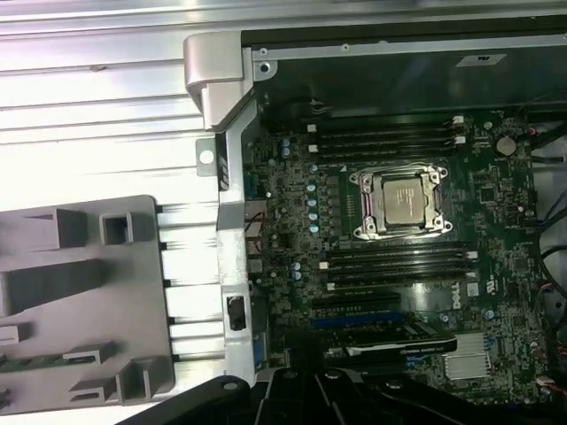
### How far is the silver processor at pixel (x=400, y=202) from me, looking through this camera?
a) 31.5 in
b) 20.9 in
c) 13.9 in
c)

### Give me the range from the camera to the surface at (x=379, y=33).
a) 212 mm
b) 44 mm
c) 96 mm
a)

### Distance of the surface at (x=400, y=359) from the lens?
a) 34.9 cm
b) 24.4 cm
a)

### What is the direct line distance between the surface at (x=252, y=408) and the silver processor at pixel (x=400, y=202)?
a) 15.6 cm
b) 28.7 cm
b)

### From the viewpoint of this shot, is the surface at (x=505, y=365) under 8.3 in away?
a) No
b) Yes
a)

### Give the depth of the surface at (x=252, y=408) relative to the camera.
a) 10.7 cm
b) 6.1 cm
a)

